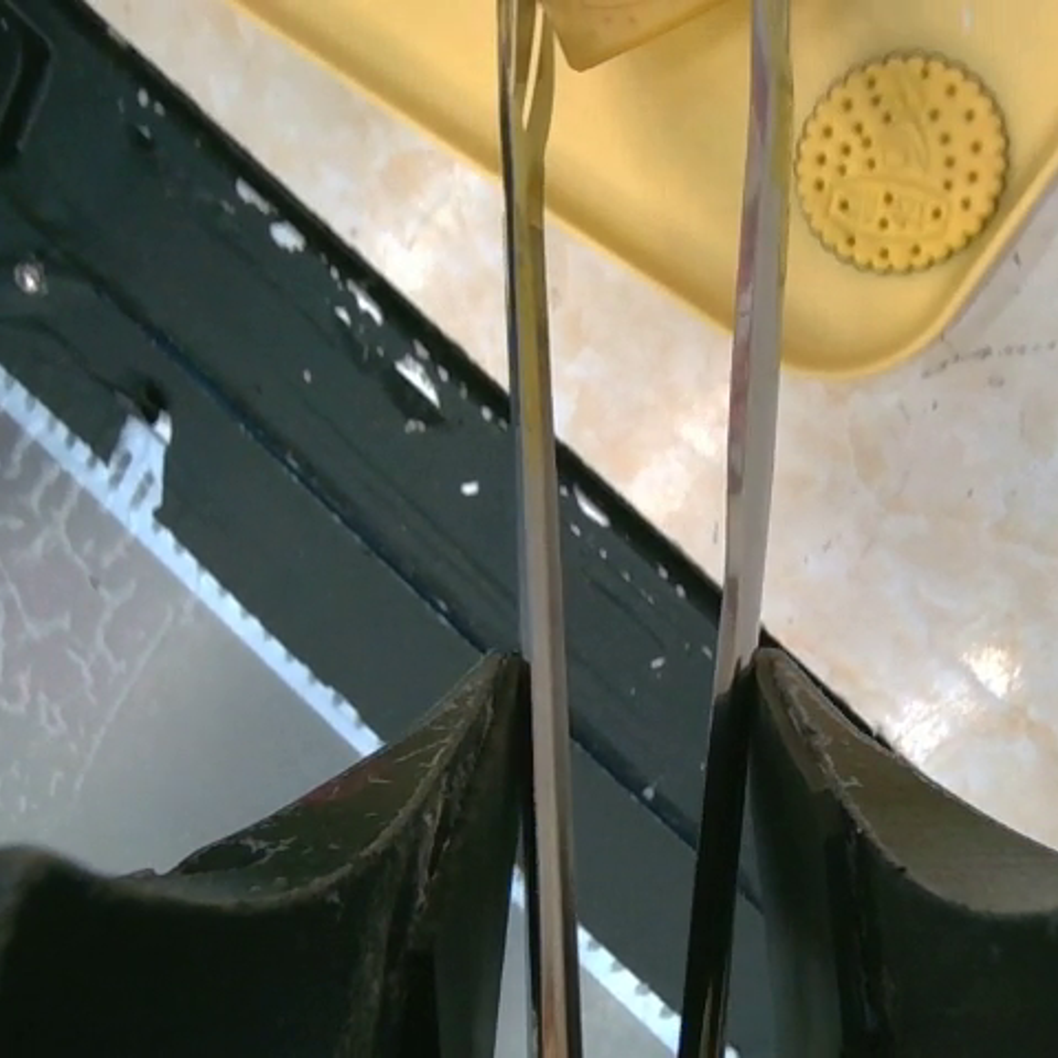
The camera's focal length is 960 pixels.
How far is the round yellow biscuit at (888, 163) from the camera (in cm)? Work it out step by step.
Physical span ≈ 4.9 cm
Opposite edges: (796, 163), (1006, 163)
Span in the image = 1006 - 796 = 210 px
Distance from the camera = focal length * physical span / span in the image = 960 * 4.9 / 210 = 22.4 cm
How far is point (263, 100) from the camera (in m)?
0.282
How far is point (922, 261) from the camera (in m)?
0.230
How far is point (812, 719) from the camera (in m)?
0.111
